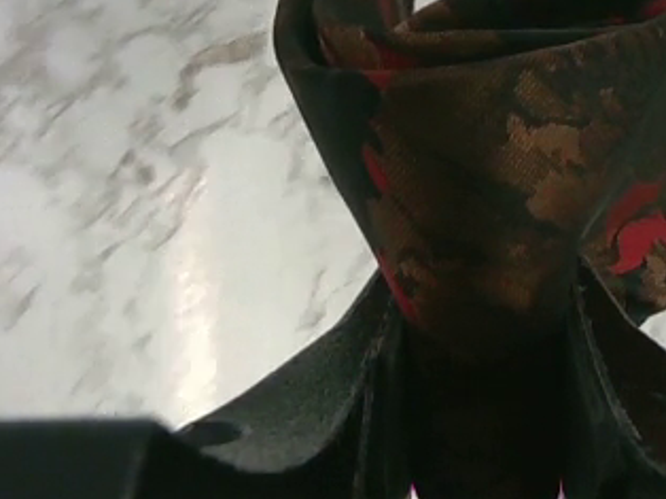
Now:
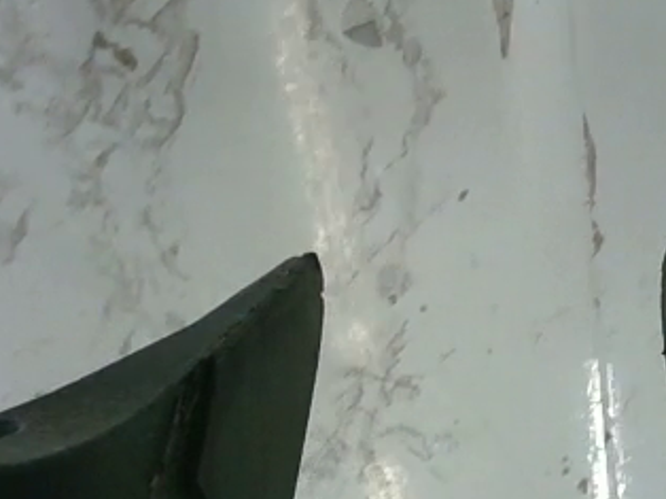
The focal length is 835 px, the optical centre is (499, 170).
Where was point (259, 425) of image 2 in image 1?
on the gripper
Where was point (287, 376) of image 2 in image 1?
on the gripper
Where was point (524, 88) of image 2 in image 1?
hidden
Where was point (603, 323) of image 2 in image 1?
hidden
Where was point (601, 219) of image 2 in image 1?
hidden
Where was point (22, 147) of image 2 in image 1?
[45, 233]
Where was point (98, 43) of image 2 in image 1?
[126, 159]
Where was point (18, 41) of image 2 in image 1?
[65, 148]
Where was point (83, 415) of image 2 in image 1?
on the gripper
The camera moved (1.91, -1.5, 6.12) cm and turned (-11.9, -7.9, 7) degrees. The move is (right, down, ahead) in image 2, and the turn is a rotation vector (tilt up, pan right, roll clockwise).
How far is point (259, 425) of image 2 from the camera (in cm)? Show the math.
Same point in image 1: it moves with the camera, so can't triangulate
Depth by eye ~ 11.0 cm
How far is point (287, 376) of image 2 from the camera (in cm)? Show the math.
Same point in image 1: it moves with the camera, so can't triangulate
Depth by eye ~ 12.4 cm
